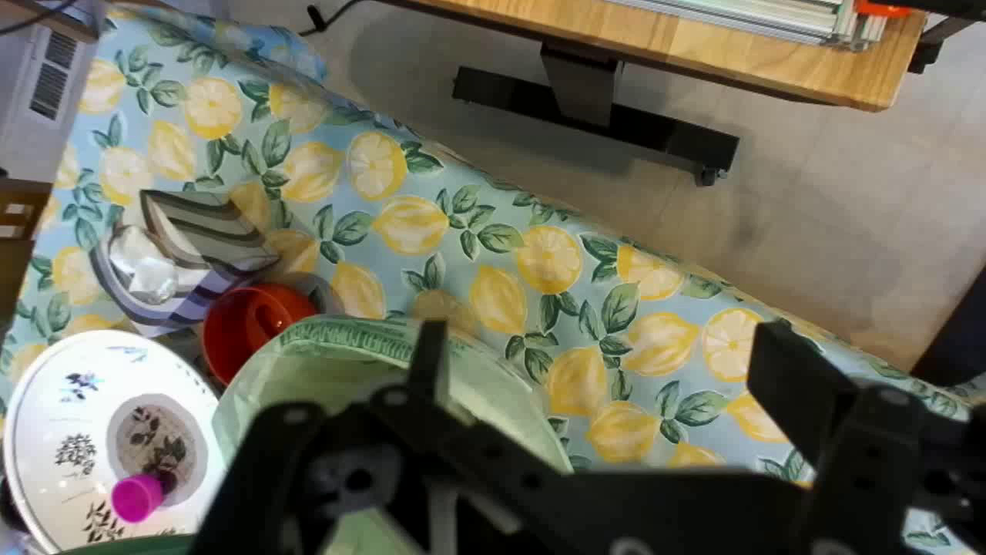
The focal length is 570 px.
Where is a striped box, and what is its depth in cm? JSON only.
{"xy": [208, 230], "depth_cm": 61.9}
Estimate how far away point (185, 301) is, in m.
0.597
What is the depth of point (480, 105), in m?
1.527
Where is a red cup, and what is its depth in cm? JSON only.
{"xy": [239, 324], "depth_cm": 69.6}
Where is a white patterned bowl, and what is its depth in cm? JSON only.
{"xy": [69, 423], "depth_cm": 76.7}
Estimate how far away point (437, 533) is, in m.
0.099
